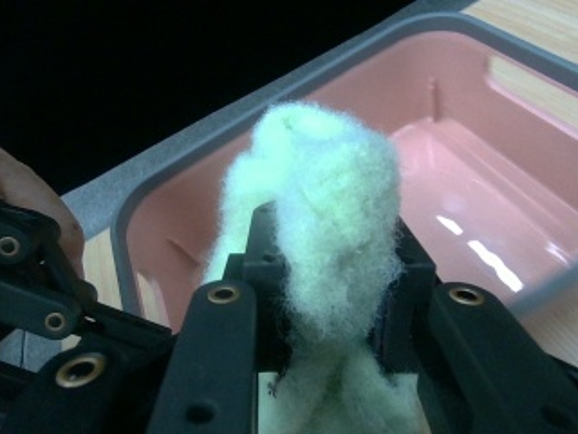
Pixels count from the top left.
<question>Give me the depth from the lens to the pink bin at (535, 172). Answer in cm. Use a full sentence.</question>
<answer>Looking through the camera, the pink bin at (535, 172) is about 25.9 cm away.</answer>
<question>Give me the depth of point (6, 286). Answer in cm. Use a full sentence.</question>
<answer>Looking through the camera, point (6, 286) is about 8.3 cm away.</answer>
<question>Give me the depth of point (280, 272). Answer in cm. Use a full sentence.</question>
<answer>Looking through the camera, point (280, 272) is about 7.6 cm away.</answer>
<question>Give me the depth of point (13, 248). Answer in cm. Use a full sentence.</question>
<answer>Looking through the camera, point (13, 248) is about 8.4 cm away.</answer>
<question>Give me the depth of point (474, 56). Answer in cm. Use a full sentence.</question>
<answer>Looking through the camera, point (474, 56) is about 25.6 cm away.</answer>
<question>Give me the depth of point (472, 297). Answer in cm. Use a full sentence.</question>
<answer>Looking through the camera, point (472, 297) is about 7.1 cm away.</answer>
